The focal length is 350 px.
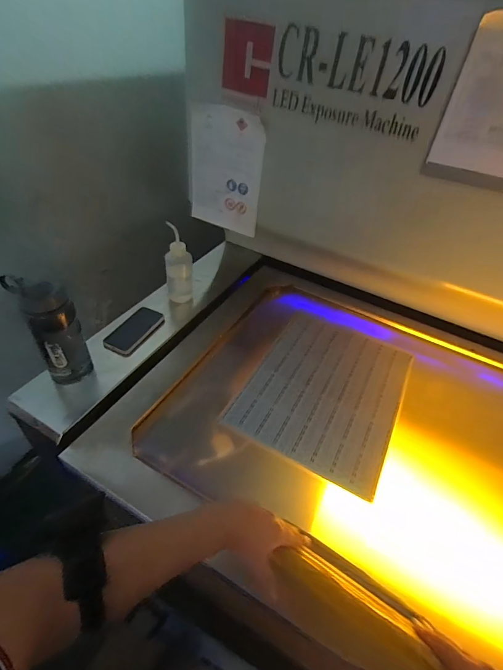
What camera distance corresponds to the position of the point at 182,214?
119.5cm

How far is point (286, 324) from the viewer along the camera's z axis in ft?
3.354

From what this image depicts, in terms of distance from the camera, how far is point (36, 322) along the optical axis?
642 millimetres

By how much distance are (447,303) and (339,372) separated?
412mm

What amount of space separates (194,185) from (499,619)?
4.123 feet

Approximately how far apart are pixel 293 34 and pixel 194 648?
5.347 feet

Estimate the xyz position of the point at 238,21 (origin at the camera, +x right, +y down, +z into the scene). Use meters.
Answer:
(-0.026, -0.612, 0.681)

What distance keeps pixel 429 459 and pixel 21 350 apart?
1280 mm

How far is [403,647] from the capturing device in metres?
0.432

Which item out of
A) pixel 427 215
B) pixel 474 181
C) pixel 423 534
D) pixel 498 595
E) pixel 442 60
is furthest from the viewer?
pixel 423 534

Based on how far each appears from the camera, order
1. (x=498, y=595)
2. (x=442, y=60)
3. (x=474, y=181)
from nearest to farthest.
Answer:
1. (x=442, y=60)
2. (x=474, y=181)
3. (x=498, y=595)

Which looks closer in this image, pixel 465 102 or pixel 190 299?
pixel 465 102

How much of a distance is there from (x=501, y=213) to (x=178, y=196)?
92.4 centimetres

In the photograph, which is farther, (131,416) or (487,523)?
(487,523)

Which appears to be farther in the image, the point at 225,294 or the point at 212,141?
the point at 225,294

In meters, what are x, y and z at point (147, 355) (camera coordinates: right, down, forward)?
(-0.253, 0.050, 0.849)

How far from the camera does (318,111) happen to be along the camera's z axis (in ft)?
2.292

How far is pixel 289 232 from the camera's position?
2.855ft

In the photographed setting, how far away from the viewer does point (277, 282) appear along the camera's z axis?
1.126 meters

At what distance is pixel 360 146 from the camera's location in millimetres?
692

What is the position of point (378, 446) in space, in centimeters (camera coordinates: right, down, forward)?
(27.7, 24.4, 75.9)

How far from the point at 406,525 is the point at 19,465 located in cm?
137.9

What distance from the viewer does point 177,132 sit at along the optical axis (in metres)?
1.083
